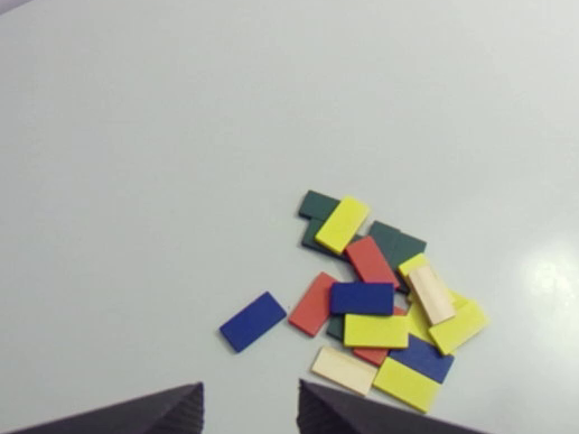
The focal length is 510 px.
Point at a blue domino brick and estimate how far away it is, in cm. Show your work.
Pixel: (261, 315)
Edge pixels: (227, 341), (277, 302)
Size in pixels = √((277 − 227)² + (341 − 302)²) = 63 px
True size ≈ 4.3 cm
Distance = focal length × true size ÷ size in pixels = 510 × 4.3 ÷ 63 = 34.8 cm
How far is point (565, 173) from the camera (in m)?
0.365
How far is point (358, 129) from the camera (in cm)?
39.6
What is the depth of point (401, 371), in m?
0.315
